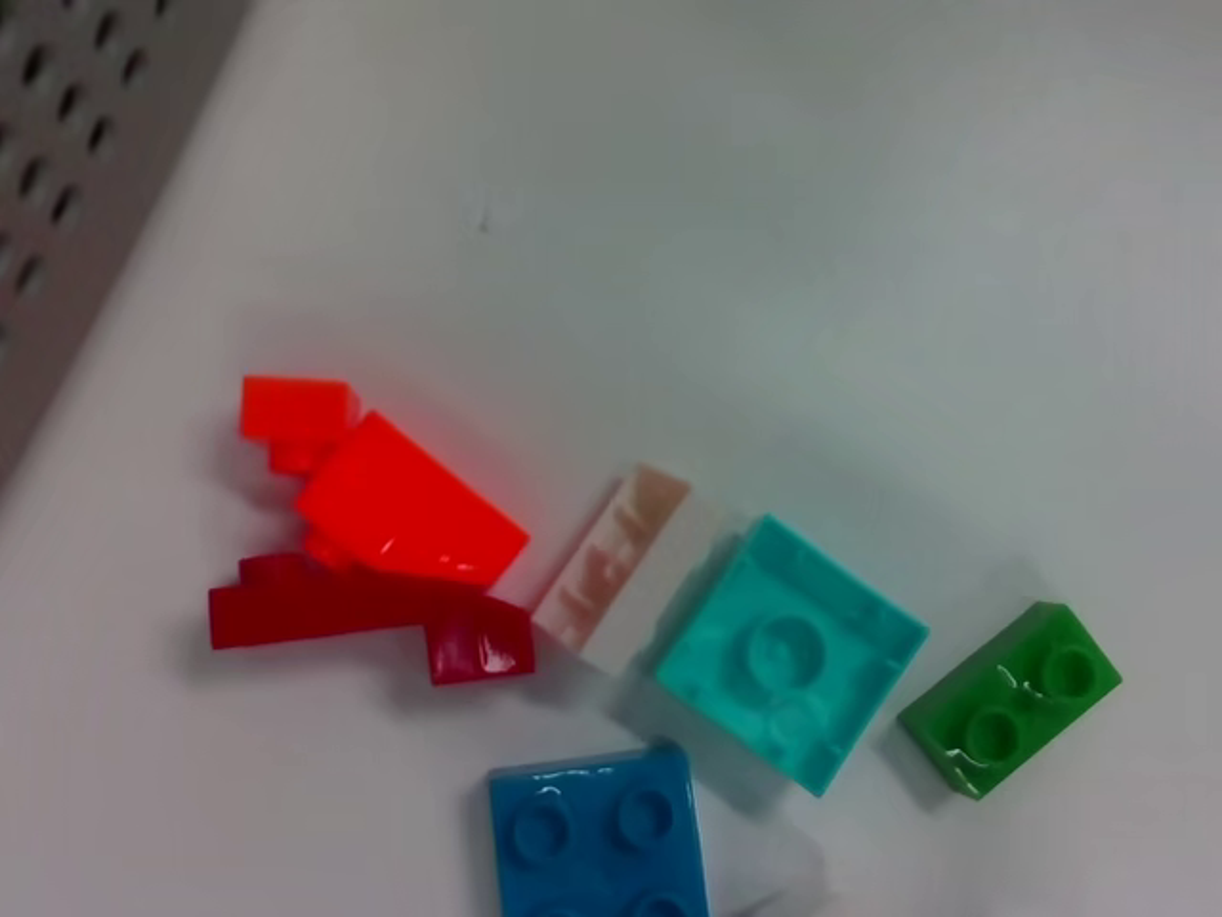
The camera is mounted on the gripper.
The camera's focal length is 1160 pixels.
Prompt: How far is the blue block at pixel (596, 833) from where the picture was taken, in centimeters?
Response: 17.8

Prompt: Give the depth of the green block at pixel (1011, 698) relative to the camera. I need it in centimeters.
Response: 18.6

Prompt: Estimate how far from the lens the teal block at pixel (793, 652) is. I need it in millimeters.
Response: 184

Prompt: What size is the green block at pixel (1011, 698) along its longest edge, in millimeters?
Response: 33

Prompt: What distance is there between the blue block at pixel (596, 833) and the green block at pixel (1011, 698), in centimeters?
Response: 6.9

